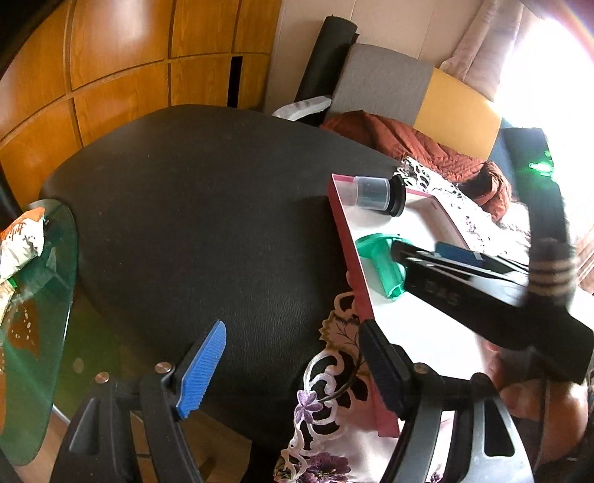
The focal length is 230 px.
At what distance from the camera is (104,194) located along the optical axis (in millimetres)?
256

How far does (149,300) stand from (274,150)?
0.324m

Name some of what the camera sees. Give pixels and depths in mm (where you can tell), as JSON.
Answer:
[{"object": "black table", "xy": [204, 222], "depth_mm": 245}, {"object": "spool", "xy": [378, 256], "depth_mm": 220}, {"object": "glass side table", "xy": [40, 316]}]

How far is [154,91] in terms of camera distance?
1.743ft

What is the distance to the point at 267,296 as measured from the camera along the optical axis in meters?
0.200

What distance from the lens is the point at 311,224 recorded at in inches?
10.53

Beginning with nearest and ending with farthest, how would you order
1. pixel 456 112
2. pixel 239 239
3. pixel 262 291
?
1. pixel 262 291
2. pixel 239 239
3. pixel 456 112

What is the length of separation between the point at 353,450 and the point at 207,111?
729 mm

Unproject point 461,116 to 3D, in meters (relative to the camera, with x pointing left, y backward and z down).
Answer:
(-0.727, -0.624, -0.614)

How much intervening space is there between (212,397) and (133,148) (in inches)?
18.76

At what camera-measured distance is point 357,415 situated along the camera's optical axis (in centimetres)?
14.1

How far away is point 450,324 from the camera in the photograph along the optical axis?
20.2cm

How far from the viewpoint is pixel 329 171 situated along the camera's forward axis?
358mm

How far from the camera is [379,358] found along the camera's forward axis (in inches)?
3.36

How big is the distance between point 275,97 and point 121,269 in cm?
143.4

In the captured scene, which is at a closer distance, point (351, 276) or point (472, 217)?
point (351, 276)

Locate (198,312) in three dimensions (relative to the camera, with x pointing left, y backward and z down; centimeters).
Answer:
(8.0, -18.0, 4.5)

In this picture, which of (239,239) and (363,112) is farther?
(363,112)
